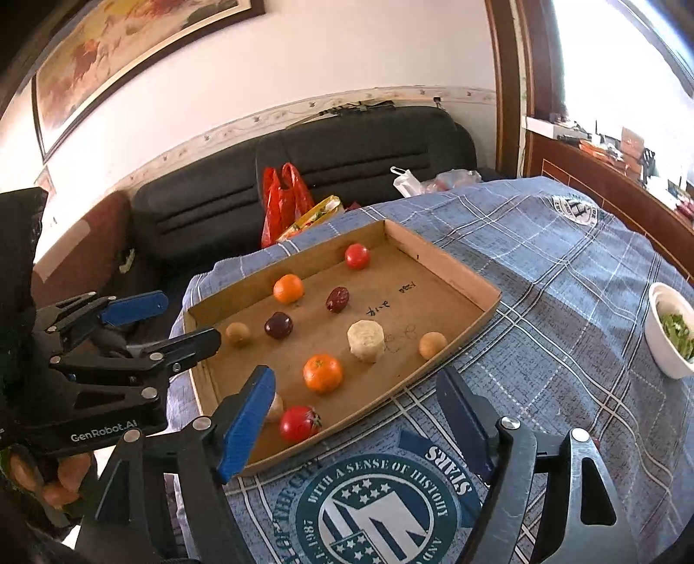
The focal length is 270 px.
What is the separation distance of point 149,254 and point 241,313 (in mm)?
1322

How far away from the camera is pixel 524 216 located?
39.9cm

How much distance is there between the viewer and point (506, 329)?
9.93 inches

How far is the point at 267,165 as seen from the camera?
1042 millimetres

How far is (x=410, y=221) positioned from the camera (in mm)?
408

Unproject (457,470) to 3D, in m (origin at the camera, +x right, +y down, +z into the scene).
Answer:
(0.080, 0.134, 0.165)

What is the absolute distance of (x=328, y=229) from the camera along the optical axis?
1.350 feet

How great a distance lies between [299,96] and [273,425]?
1432 millimetres

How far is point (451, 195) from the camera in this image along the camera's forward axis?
0.453 metres

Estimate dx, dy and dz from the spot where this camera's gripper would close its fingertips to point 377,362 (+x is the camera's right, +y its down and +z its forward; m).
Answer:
(0.021, 0.023, 0.117)

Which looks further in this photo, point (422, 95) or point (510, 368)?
point (422, 95)

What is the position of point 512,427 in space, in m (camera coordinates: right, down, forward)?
(0.051, 0.042, 0.068)

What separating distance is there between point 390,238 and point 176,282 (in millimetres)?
1193

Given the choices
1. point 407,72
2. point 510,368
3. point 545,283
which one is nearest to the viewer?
point 510,368

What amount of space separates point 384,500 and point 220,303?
10.87 inches

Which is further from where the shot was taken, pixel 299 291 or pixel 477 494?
pixel 299 291

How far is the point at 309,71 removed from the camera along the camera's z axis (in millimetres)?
976

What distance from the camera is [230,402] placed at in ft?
0.280

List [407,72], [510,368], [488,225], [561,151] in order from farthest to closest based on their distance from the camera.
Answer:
1. [407,72]
2. [561,151]
3. [488,225]
4. [510,368]

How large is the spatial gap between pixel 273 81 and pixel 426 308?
4.610 ft

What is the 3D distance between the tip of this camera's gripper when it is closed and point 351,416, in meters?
0.070

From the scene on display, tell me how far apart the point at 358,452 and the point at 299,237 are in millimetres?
316

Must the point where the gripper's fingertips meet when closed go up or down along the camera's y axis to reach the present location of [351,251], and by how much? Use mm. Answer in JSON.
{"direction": "up", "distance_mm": 96}

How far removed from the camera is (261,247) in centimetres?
117.1

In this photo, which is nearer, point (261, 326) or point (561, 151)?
point (261, 326)

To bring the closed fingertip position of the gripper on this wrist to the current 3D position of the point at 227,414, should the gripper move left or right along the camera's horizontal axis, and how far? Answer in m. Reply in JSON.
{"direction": "left", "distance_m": 0.045}

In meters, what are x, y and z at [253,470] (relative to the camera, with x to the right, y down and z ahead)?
(-0.079, 0.134, 0.165)
